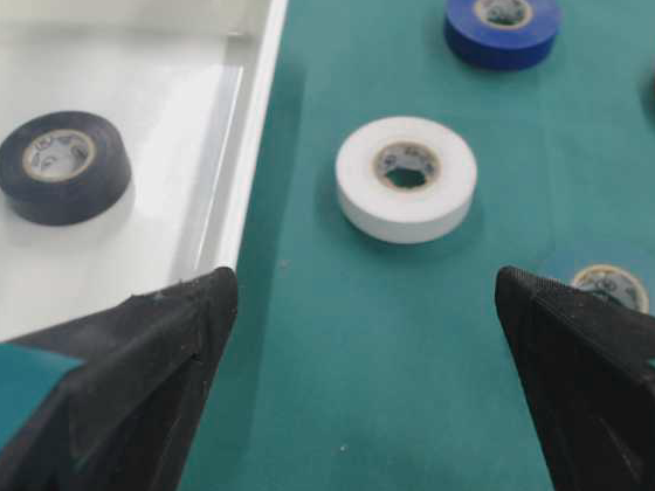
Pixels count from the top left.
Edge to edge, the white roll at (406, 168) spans 7.4 centimetres.
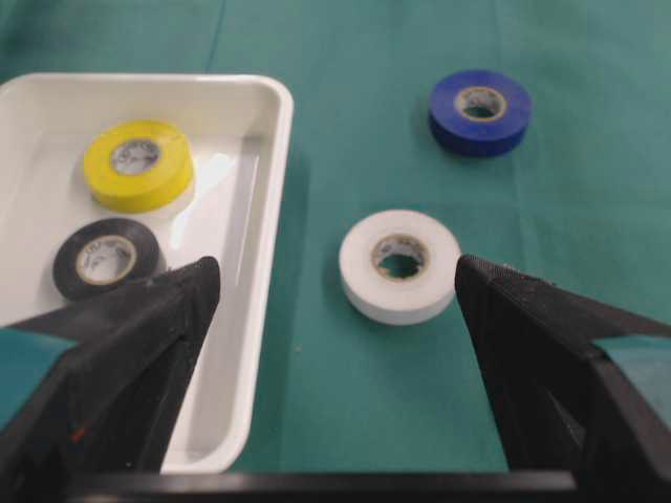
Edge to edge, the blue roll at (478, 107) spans 7.2 centimetres.
